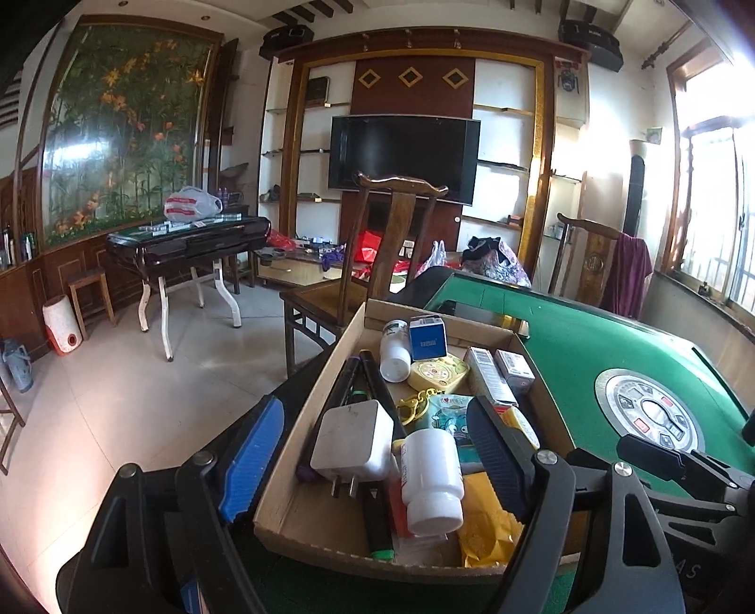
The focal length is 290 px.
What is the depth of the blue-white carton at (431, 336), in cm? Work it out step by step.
Physical size ≈ 3.5 cm
Edges: (409, 340), (445, 335)
Size in pixels = √((445 - 409)² + (340 - 335)²) = 36 px
Distance from the camera = focal length · physical size / size in pixels = 290 · 3.5 / 36 = 28.2 cm
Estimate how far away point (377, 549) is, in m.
0.12
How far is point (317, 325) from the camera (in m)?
1.10
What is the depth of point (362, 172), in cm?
217.6
